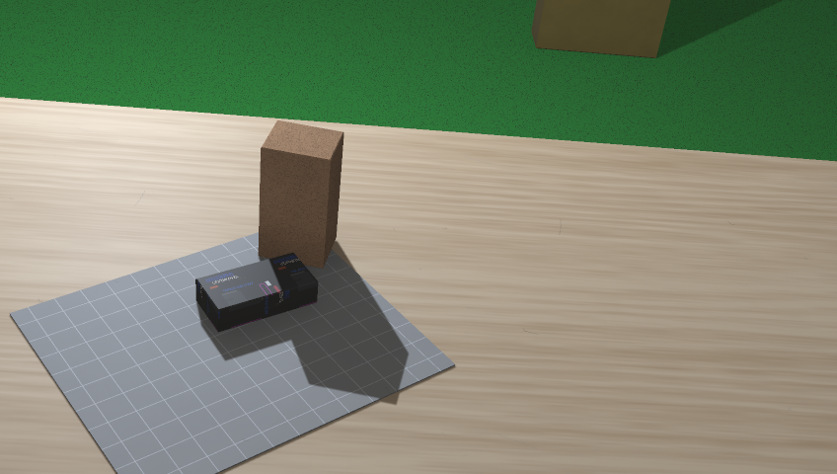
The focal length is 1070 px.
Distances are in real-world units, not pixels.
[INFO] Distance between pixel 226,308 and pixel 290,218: 0.103 m
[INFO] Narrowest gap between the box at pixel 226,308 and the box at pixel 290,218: 0.013 m
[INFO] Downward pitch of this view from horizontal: 35 degrees
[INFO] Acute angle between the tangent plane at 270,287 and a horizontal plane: 1 degree
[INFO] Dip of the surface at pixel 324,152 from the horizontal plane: 0 degrees
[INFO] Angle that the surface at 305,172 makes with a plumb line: 0 degrees
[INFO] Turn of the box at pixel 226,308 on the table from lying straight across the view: 32 degrees
